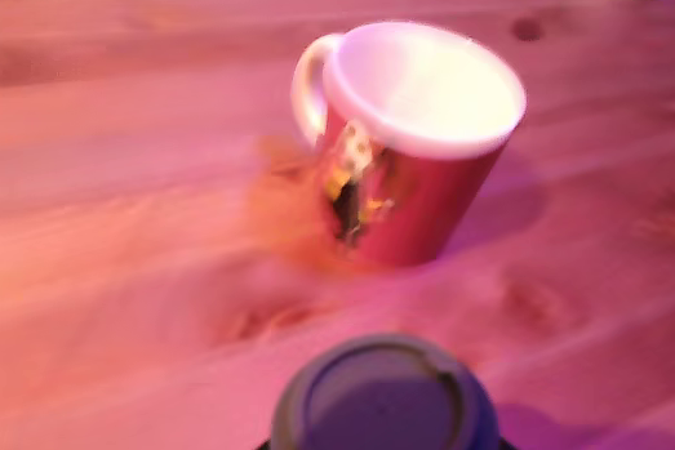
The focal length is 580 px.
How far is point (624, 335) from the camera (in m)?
0.285
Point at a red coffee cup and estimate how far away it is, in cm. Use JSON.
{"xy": [412, 138], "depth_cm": 21.4}
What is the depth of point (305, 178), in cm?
30.7
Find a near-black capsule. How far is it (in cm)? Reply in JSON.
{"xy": [383, 432], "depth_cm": 8.5}
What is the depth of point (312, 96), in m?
0.292
